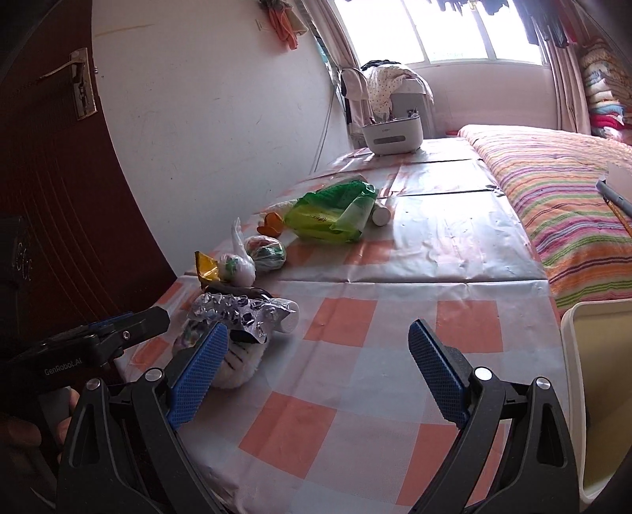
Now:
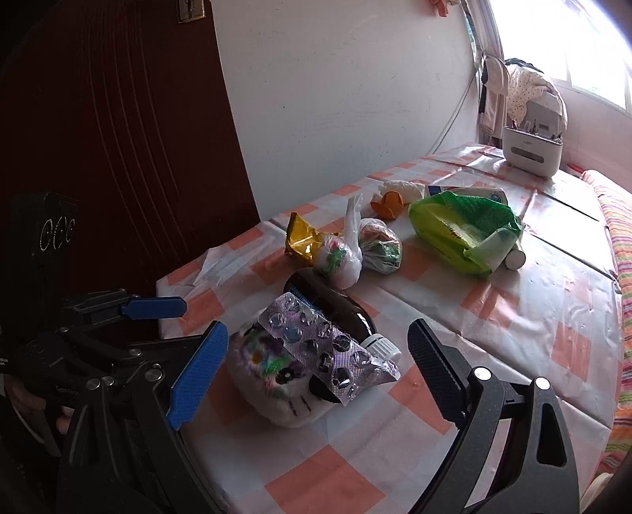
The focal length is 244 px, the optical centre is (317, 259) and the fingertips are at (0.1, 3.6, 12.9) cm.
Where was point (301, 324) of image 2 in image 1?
[214, 305]
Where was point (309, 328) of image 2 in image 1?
[220, 305]
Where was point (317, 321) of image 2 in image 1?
[224, 299]
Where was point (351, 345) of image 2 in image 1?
[249, 301]
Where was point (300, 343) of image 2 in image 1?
[217, 317]
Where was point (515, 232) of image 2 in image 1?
[369, 196]
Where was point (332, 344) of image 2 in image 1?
[236, 306]
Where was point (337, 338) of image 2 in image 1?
[238, 302]
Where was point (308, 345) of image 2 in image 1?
[222, 314]
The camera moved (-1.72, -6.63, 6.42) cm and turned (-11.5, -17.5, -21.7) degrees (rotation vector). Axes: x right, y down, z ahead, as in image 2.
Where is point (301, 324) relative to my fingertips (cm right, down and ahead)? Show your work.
In image 1: (214, 305)
Lens distortion: small
With the camera's turn undone = (214, 305) rotated by (11.5, 17.5, 21.7) degrees = (293, 230)
Disparity in y = 230 - 324 = -94 px
Pixels from centre = 230 - 259 = -29 px
Depth = (focal length × move down - pixels from centre × move ahead) / disparity = (244 × (-6.63) - (-29) × 6.42) / (-94) = (-1617.72 - (-186.18)) / (-94) = -1431.54 / (-94) = 15.2 cm
Right of the camera ≈ -1.0 cm
Down from the camera ≈ 4.2 cm
Offset = (right, down, depth) - fingertips = (-1.0, 4.2, 15.2) - (0.1, 3.6, 12.9) = (-1.1, 0.6, 2.3) cm
Would the fingertips close on that exact spot? no
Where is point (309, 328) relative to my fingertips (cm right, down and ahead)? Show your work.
In image 1: (220, 305)
Lens distortion: small
With the camera's turn undone = (220, 305) rotated by (11.5, 17.5, 21.7) degrees = (298, 232)
Disparity in y = 232 - 328 = -96 px
Pixels from centre = 232 - 259 = -27 px
Depth = (focal length × move down - pixels from centre × move ahead) / disparity = (244 × (-6.63) - (-27) × 6.42) / (-96) = (-1617.72 - (-173.34)) / (-96) = -1444.38 / (-96) = 15.0 cm
Right of the camera = (x - centre x) × depth / focal length = (309 - 317) × 15.0 / 244 = -0.5 cm
Down from the camera = (y - centre y) × depth / focal length = (328 - 259) × 15.0 / 244 = 4.2 cm
Offset = (right, down, depth) - fingertips = (-0.5, 4.2, 15.0) - (0.1, 3.6, 12.9) = (-0.6, 0.6, 2.1) cm
Would the fingertips close on that exact spot? no
